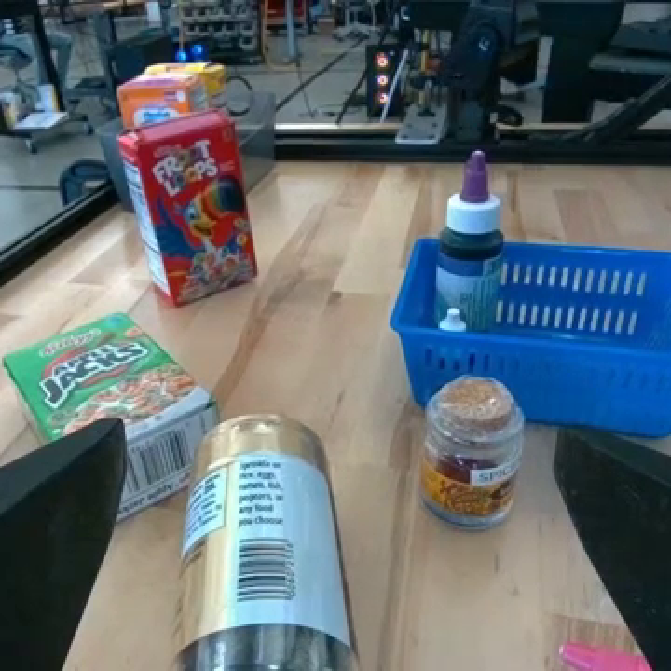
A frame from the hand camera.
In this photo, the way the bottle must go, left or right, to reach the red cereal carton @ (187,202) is left.
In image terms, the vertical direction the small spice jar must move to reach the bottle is up.
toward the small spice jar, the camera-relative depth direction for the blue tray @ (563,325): closer
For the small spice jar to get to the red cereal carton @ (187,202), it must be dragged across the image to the left.
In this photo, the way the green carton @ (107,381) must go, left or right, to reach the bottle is right.
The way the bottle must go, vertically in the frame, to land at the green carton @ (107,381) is down.
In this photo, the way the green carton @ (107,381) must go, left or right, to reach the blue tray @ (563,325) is right.
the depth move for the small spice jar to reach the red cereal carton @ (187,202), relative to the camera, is farther
